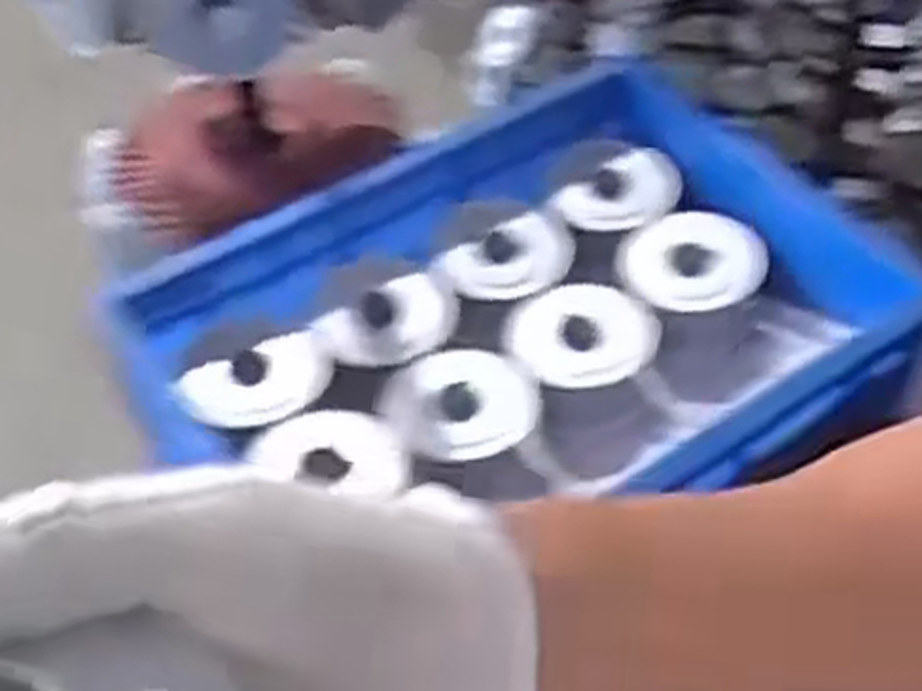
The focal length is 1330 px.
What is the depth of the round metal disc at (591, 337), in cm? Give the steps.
Opposite edges: (502, 337), (660, 337)
Real span: about 9.9 cm
Span in pixels = 660 - 502 = 158 px
Distance = focal length * real span / span in pixels = 1330 * 9.9 / 158 = 83.3 cm
